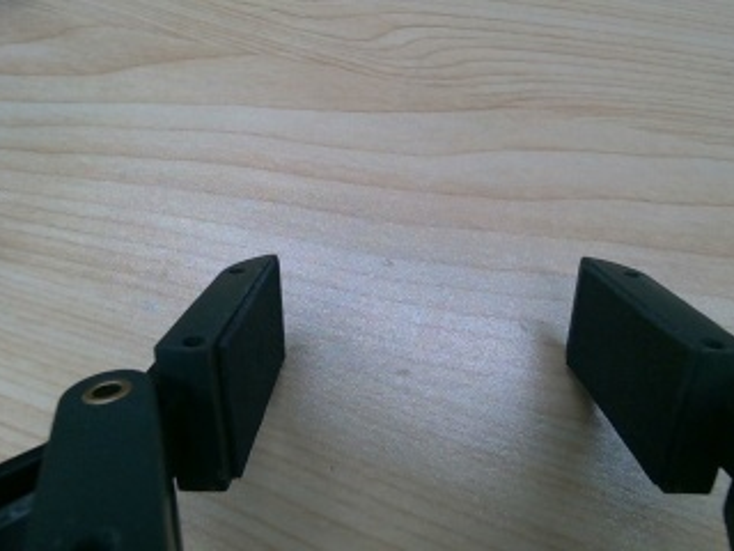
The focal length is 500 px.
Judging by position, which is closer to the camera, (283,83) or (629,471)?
(629,471)

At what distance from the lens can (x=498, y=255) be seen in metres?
0.117

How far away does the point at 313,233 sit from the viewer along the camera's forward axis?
4.80 inches

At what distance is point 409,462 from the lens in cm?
9.5

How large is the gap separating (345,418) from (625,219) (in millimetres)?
84

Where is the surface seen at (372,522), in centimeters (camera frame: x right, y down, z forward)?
(0.1, 4.5, 9.1)

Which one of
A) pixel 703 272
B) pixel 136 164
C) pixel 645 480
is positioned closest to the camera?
pixel 645 480

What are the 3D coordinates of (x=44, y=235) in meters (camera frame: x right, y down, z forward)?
(-0.078, -0.010, 0.124)

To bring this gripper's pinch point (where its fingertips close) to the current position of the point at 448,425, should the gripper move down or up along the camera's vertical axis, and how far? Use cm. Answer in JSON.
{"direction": "down", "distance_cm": 2.3}

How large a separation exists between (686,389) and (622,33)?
0.138m

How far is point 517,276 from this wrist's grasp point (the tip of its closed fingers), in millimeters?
23

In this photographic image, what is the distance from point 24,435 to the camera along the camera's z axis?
0.331ft

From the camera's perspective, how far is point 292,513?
0.092 metres

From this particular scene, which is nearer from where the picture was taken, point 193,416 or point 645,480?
point 193,416

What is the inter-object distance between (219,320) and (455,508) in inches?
2.21

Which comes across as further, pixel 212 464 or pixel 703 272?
pixel 703 272

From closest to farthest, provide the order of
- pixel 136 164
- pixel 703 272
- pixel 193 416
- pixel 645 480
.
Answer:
pixel 193 416, pixel 645 480, pixel 703 272, pixel 136 164

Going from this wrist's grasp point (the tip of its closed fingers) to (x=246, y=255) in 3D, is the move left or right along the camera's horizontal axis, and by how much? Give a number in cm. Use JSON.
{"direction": "left", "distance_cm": 4.2}

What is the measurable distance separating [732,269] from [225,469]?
119mm

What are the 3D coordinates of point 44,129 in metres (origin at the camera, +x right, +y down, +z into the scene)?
(-0.089, -0.040, 0.141)

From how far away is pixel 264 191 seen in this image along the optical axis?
0.128 meters

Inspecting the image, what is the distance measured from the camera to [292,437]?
99 mm

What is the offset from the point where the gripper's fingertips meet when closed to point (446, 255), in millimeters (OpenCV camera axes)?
(5, -11, 6)

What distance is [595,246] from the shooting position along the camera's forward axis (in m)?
0.118

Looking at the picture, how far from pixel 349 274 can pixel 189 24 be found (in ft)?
0.352

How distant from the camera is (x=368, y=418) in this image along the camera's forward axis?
10.0cm

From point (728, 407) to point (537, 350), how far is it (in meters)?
0.044
